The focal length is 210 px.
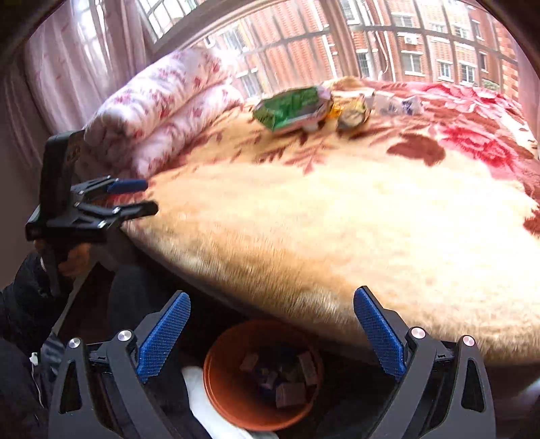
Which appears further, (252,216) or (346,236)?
(252,216)

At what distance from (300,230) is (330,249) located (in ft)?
0.112

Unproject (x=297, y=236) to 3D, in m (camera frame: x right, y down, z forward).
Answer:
(0.022, 0.001, 0.182)

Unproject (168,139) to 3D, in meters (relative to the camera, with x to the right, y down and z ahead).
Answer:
(-0.292, -0.268, 0.489)

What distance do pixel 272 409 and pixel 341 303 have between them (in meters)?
0.414

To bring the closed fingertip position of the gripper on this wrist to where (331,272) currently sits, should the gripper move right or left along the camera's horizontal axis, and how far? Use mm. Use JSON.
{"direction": "right", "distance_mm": 45}

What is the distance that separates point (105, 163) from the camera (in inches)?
20.19

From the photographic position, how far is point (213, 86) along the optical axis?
59.7cm

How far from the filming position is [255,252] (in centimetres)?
18.9

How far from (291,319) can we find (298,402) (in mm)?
352

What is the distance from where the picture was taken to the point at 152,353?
0.210 feet

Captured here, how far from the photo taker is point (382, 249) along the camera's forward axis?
0.483 ft

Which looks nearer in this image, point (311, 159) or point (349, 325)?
point (349, 325)

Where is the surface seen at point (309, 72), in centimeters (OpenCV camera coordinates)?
(15.2, -65.9, 64.2)

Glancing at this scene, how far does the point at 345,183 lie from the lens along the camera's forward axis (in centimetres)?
21.7

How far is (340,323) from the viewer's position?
0.469 feet

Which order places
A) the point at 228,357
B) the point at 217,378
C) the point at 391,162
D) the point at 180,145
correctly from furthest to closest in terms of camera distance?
the point at 180,145 → the point at 228,357 → the point at 217,378 → the point at 391,162

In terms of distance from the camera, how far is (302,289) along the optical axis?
159 mm

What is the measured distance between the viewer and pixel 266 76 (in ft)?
2.419

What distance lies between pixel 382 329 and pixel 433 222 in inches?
5.20

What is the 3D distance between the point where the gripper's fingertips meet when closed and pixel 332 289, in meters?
0.048

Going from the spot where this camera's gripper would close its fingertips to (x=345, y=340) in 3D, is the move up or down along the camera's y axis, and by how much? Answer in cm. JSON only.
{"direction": "down", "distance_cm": 5.1}

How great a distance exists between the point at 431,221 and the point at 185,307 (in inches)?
8.03

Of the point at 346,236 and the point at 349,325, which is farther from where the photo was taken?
the point at 346,236

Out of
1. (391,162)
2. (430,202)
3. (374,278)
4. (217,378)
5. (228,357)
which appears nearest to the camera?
(374,278)

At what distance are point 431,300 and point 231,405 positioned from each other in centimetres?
41.6

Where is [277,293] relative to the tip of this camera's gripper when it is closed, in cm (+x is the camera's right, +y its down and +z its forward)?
(0.4, 1.3, 4.2)
